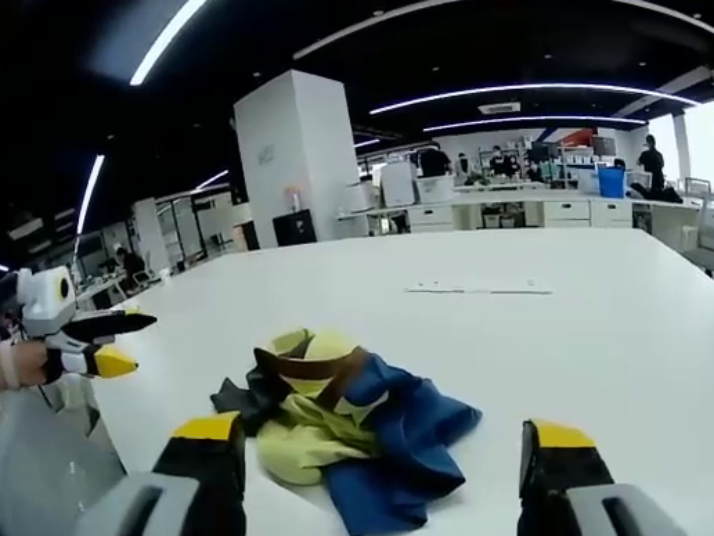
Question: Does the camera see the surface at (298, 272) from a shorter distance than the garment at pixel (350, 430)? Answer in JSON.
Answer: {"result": false}

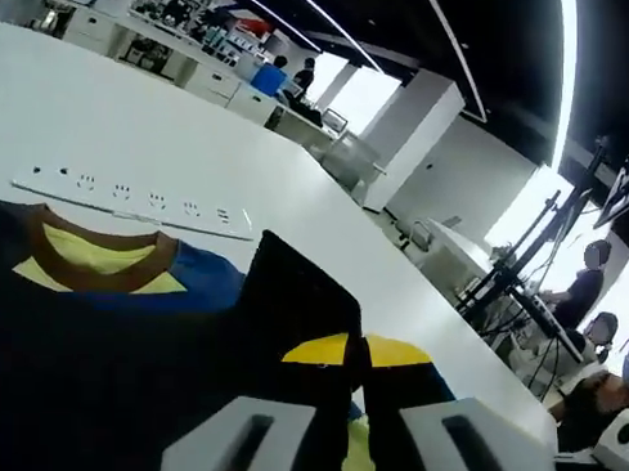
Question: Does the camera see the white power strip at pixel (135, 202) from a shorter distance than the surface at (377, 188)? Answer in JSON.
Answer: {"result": true}

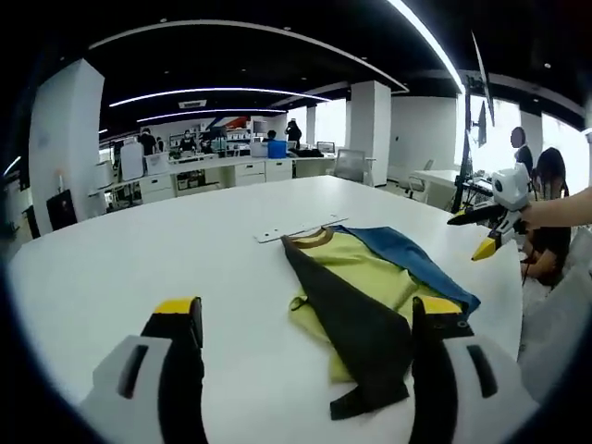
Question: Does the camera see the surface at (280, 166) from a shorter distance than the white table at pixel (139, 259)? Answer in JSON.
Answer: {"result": false}

